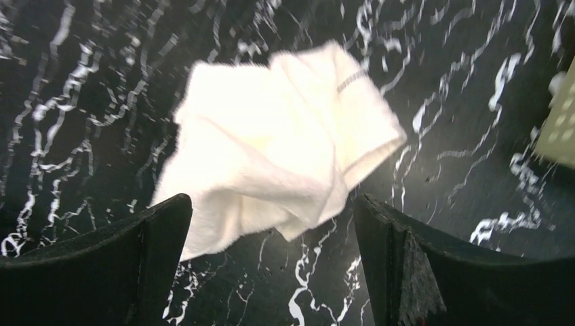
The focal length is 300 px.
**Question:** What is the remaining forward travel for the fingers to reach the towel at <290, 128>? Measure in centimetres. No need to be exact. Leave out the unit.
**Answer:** 10

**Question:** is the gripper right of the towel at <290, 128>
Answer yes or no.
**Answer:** no

